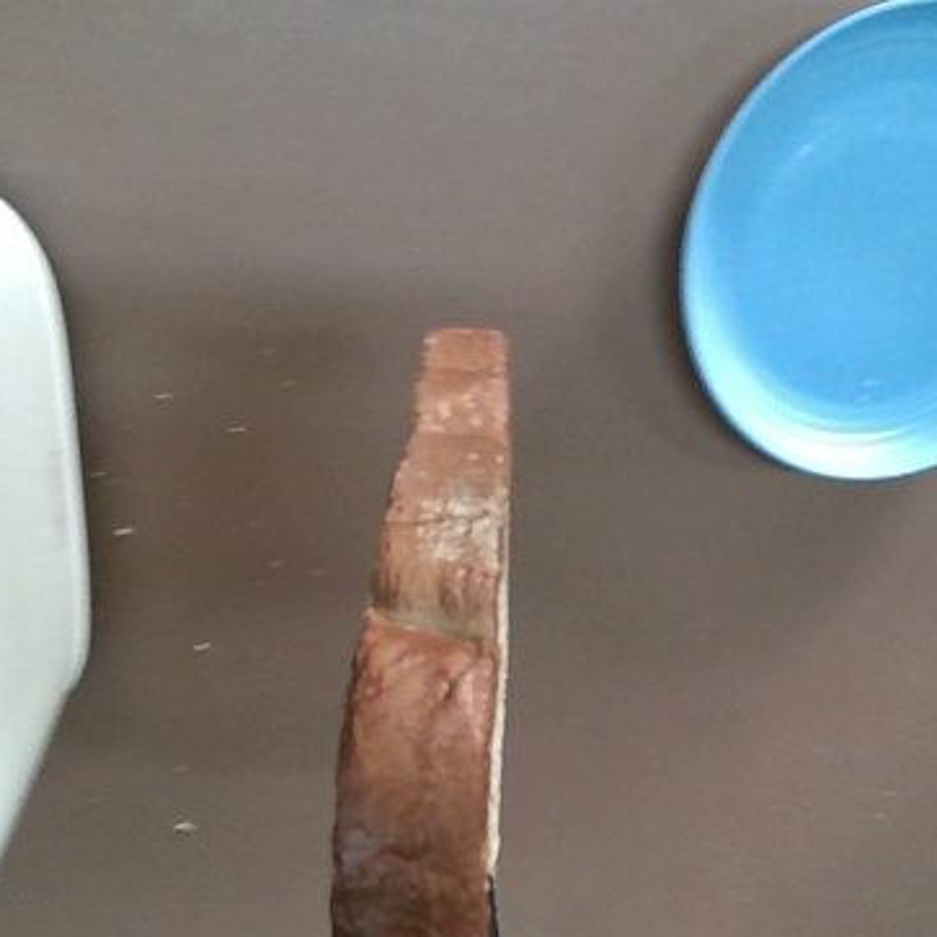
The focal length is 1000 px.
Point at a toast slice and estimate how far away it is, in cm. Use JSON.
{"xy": [429, 695], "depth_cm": 11.1}
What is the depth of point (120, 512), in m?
0.42
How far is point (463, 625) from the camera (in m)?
0.12
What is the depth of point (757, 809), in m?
0.56
